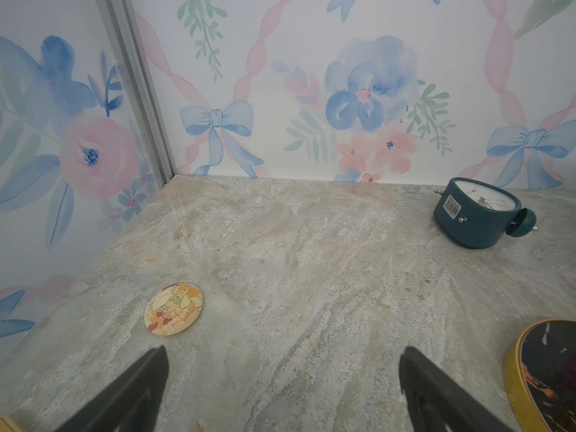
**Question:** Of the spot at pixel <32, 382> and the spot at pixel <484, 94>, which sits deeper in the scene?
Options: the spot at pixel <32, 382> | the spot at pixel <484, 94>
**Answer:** the spot at pixel <484, 94>

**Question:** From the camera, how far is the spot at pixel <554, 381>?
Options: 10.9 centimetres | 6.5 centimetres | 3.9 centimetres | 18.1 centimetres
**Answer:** 18.1 centimetres

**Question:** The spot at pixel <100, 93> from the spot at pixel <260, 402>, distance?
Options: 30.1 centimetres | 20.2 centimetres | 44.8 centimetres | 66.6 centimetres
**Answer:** 44.8 centimetres

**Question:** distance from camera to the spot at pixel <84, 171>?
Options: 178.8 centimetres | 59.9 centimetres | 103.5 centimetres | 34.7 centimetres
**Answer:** 34.7 centimetres

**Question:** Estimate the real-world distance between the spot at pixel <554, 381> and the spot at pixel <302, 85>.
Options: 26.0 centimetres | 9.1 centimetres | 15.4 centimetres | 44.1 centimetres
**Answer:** 44.1 centimetres

